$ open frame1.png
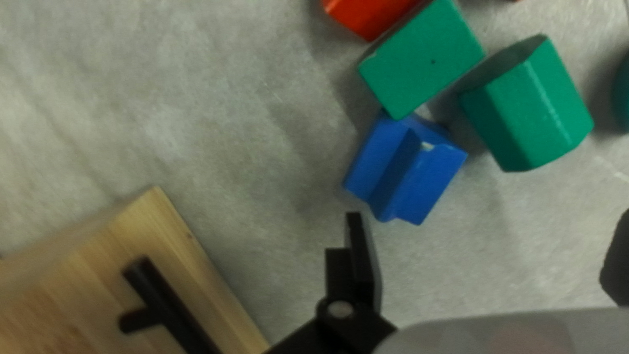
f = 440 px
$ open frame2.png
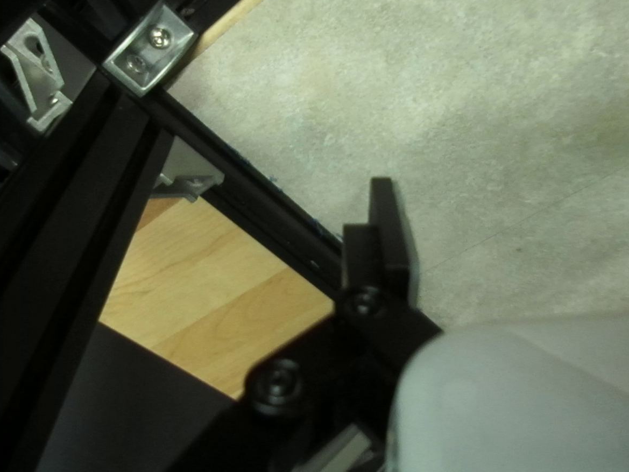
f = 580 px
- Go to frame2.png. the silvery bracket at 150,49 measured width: 20 mm
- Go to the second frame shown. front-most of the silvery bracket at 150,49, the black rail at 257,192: the silvery bracket
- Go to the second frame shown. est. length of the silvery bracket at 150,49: 34 mm
